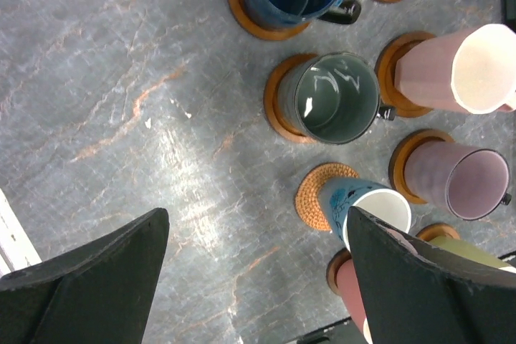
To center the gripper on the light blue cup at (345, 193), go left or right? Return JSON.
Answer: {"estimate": "right"}
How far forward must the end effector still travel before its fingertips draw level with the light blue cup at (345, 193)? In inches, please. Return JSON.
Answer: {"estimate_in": 4.7}
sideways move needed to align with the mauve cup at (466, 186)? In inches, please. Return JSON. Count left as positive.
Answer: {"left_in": -10.8}
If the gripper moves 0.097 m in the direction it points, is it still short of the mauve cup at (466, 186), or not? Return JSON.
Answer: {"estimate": true}
